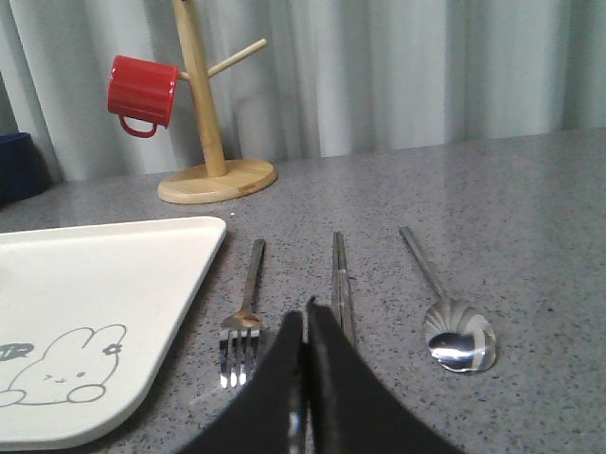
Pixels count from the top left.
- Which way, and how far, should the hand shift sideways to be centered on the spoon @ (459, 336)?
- Right by 83 mm.
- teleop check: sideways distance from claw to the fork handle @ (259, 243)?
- Left by 40 mm.
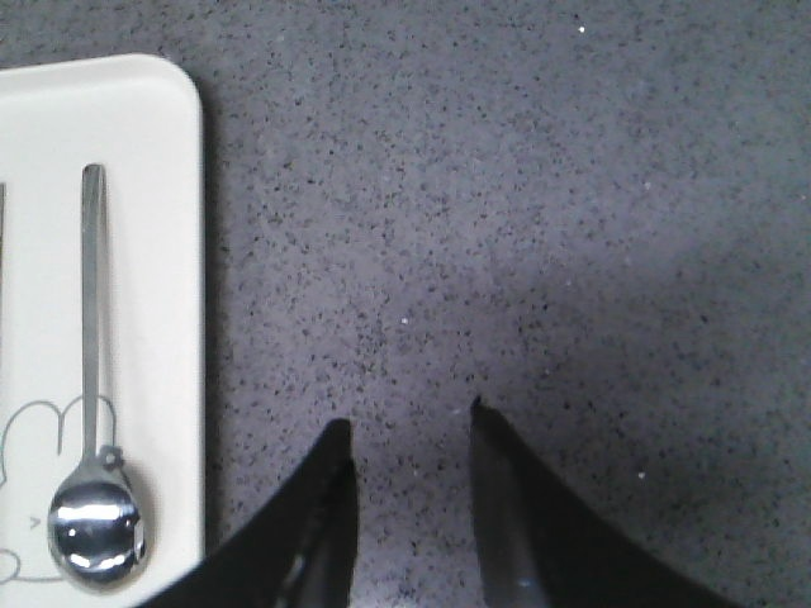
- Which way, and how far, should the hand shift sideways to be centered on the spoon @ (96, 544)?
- Left by 116 mm.
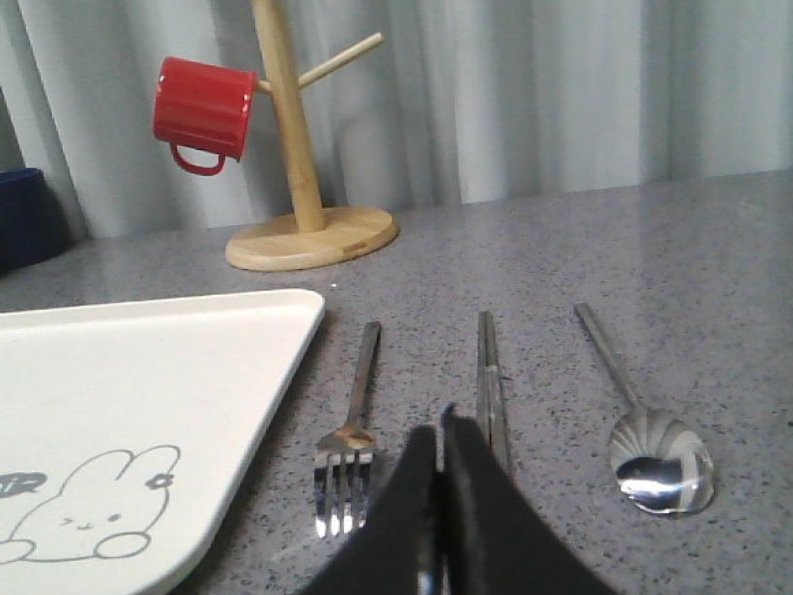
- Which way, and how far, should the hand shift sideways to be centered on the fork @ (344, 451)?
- Left by 39 mm.
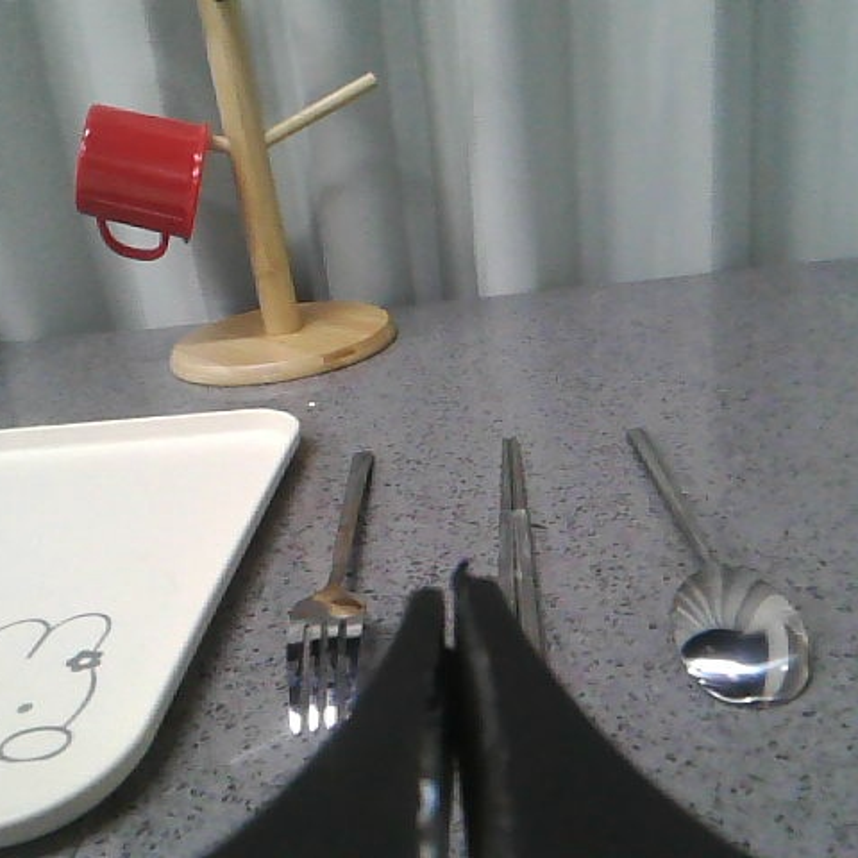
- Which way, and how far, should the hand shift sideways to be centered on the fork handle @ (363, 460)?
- Left by 40 mm.
